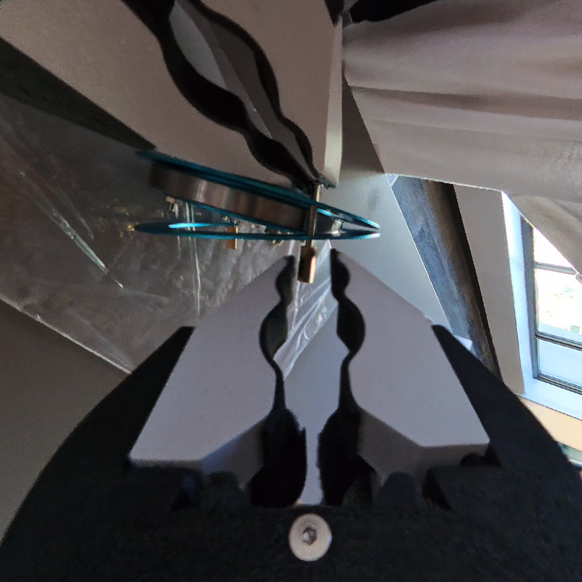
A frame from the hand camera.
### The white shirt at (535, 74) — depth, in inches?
About 7.9 inches.

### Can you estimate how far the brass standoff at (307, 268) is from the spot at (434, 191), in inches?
About 84.0 inches.

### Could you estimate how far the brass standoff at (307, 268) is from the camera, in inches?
About 5.9 inches.

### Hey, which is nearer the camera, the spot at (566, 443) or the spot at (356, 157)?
The spot at (356, 157).

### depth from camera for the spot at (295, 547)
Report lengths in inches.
About 1.9 inches.

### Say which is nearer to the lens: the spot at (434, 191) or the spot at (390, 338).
The spot at (390, 338).

